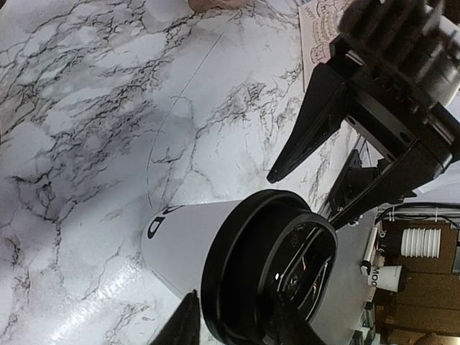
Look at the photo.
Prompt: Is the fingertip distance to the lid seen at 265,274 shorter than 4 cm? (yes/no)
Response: yes

